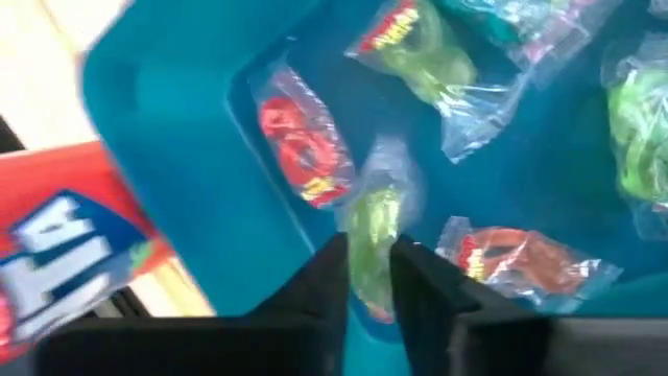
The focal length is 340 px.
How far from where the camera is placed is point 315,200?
0.16 metres

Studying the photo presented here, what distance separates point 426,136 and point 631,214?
8.0 cm

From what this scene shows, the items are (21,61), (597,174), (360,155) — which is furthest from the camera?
(21,61)

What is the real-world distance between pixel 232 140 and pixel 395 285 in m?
0.11

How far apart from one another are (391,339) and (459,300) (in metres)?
0.13

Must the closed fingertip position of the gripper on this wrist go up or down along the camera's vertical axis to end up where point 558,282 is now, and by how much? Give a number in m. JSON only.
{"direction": "down", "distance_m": 0.019}

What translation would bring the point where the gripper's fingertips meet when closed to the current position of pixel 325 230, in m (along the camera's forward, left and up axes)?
(0.066, 0.019, -0.003)

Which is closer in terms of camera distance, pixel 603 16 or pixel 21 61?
pixel 603 16

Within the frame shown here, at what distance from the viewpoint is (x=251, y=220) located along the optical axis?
0.15m

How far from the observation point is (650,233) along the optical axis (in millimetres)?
121

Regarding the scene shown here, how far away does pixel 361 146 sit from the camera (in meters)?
0.15

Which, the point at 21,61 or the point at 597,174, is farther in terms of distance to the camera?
the point at 21,61

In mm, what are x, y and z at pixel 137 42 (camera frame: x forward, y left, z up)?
(115, 70, 50)

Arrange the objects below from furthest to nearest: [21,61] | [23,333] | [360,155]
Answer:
[21,61] → [360,155] → [23,333]

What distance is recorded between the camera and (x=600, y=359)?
36mm

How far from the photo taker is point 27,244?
0.325 feet

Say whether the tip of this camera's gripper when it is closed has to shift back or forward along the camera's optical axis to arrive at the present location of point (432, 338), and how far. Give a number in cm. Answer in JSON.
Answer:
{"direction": "back", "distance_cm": 4.0}

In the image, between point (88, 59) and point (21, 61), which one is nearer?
point (88, 59)

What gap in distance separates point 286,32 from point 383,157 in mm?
71

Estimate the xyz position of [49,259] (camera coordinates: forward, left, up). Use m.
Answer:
(0.104, 0.091, -0.022)

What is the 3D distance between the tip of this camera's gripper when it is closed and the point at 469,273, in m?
0.05

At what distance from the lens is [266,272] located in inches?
5.74

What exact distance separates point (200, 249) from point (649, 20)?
0.554 feet

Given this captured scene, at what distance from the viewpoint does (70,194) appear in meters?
0.11

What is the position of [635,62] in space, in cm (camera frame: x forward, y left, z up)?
(10.8, -9.5, 4.1)

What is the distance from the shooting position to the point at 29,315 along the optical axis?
10.0 centimetres

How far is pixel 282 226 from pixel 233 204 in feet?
0.10
